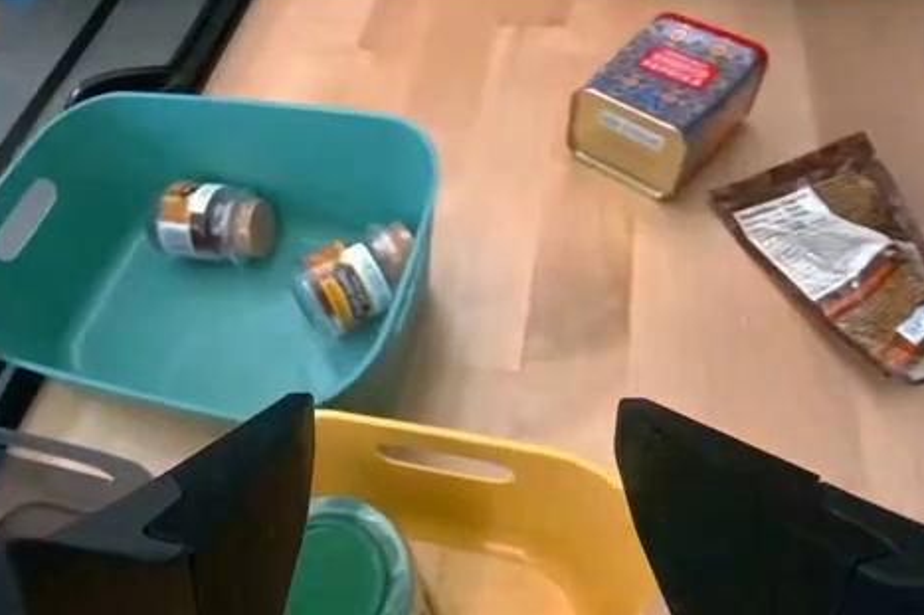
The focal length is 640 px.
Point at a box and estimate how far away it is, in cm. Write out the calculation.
Location: (667, 99)
Opposite edges: (618, 53), (717, 147)
Size in pixels = √((717 − 618)² + (147 − 53)²) = 137 px
Real size ≈ 7.1 cm
Distance = focal length × real size ÷ size in pixels = 640 × 7.1 ÷ 137 = 33.2 cm
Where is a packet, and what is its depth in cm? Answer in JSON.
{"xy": [861, 250], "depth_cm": 28.8}
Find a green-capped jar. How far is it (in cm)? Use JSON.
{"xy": [337, 576], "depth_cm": 16.3}
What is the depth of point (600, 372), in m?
0.298
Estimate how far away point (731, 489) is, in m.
0.074
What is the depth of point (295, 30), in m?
0.471
